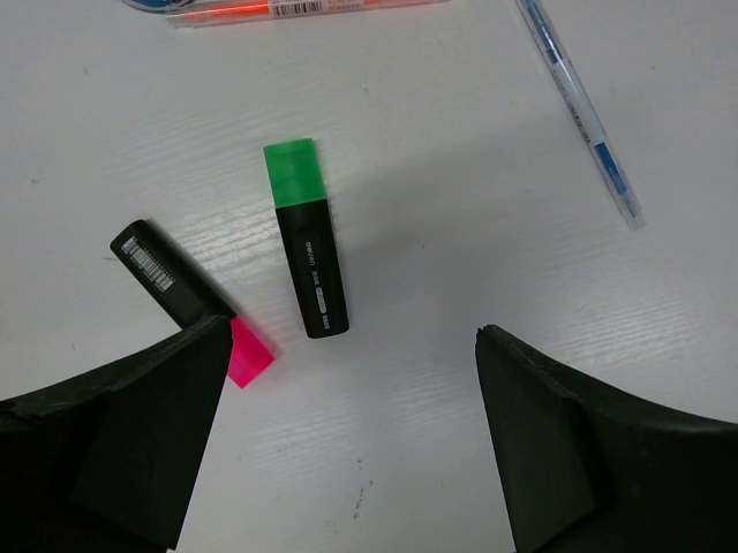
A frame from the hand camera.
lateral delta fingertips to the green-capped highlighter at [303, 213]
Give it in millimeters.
left by 28 millimeters
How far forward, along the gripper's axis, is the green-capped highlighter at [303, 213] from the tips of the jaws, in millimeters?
92 millimeters
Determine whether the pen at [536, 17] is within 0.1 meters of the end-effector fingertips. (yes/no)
no
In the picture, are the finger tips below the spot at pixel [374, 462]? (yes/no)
no
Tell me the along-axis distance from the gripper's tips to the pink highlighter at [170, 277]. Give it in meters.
0.07 meters
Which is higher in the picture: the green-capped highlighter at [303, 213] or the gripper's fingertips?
the green-capped highlighter at [303, 213]
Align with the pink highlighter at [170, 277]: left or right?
left
